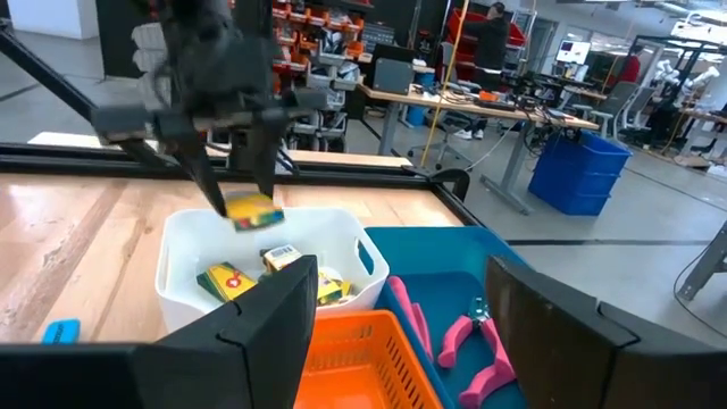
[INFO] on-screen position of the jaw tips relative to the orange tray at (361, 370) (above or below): Above
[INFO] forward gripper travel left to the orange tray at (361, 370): 6 inches
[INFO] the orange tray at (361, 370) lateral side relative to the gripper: Left
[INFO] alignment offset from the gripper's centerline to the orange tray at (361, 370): Left 1 inch / down 8 inches
